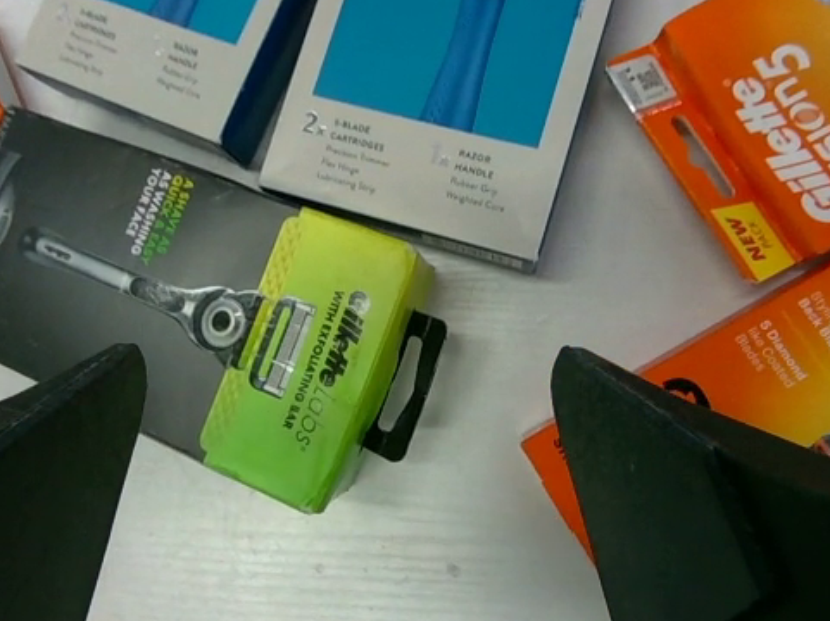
(1) In a horizontally flipped copy of this image, which side of the pile orange pack at column 806, row 366 would the light blue pack at column 433, row 102 be on, right or left?
A. left
B. right
Solution: B
(2) Shove the light blue pack at column 433, row 102 away from the pile orange pack at column 806, row 366: does it go right or left in this picture?
A. right
B. left
Solution: B
